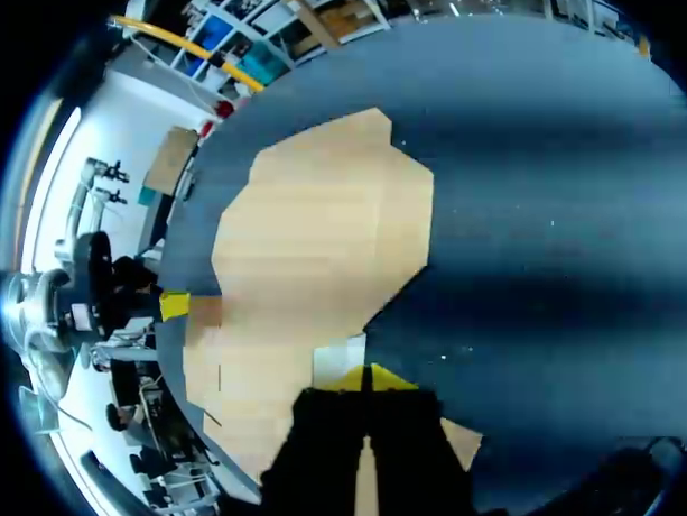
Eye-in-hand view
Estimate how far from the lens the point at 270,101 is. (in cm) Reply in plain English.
The depth of the point at 270,101 is 33.9 cm.
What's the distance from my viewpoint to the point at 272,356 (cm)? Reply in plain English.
The distance from the camera to the point at 272,356 is 18.2 cm.
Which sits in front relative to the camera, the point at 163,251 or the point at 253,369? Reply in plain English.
Depth-wise, of the point at 163,251 and the point at 253,369, the nearer is the point at 253,369.
